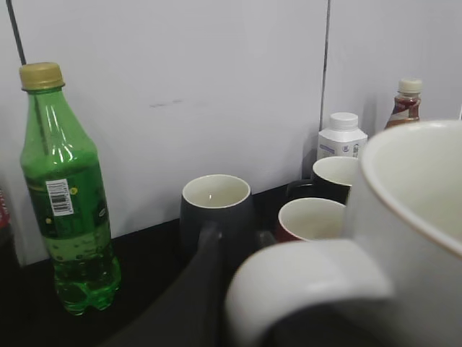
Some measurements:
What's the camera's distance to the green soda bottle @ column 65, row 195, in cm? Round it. about 30 cm
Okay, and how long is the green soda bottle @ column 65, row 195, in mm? about 226 mm
